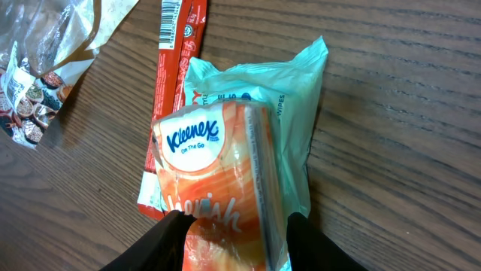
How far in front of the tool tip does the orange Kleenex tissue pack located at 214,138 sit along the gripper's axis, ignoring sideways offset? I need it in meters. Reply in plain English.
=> The along-axis distance from the fingertips to the orange Kleenex tissue pack located at 214,138 works out to 0.015 meters.
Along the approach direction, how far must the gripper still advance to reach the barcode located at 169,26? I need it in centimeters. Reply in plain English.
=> The fingertips would draw level with the barcode located at 169,26 after a forward move of 9.8 centimeters.
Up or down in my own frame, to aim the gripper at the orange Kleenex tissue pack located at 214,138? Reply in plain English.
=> To aim directly at the orange Kleenex tissue pack located at 214,138, the end effector must shift, in its own frame, up.
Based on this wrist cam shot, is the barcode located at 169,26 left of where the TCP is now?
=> Yes
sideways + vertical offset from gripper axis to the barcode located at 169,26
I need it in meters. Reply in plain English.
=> The alignment correction needed for the barcode located at 169,26 in the tool frame is 0.045 meters to the left and 0.069 meters up.
